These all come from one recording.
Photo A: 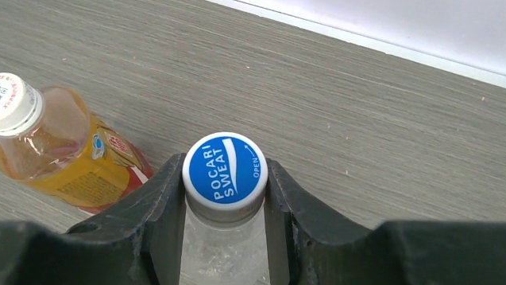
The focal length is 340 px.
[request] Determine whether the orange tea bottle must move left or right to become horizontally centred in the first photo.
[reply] right
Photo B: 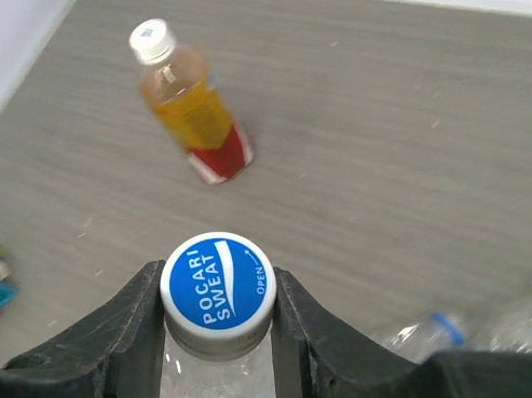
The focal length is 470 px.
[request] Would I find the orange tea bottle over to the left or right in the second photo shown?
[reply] left
